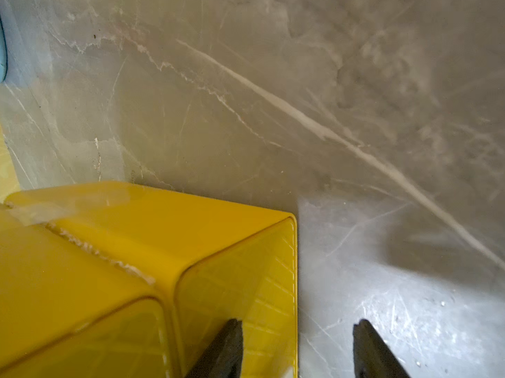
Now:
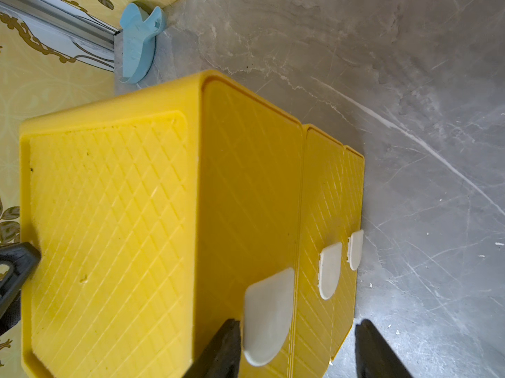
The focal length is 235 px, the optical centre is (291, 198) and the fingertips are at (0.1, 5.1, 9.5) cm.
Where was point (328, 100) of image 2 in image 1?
[211, 84]
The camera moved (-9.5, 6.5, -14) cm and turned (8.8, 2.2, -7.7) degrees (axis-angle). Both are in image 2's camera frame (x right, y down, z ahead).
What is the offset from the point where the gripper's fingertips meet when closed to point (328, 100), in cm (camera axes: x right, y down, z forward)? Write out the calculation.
Same point in image 1: (211, 84)
Lens distortion: small
With the camera's turn undone = (211, 84) rotated by (-8.8, -2.2, 7.7) degrees = (219, 115)
Shift in x = 219 − 328 = -109 px
Pixels from centre = 219 − 291 = -72 px
Depth = (focal length × move right − pixels from centre × move ahead) / shift = (235 × (-9.5) − (-72) × (-14)) / (-109) = (-2232.5 − 1008) / (-109) = -3240.5 / (-109) = 29.7 cm
Right of the camera ≈ 4.7 cm
Down from the camera ≈ -11.6 cm
From the fingertips = (right, down, depth) − fingertips = (4.7, -11.6, 29.7) − (0.1, 5.1, 9.5) = (4.6, -16.7, 20.2) cm
Is that point where the fingertips would close? no
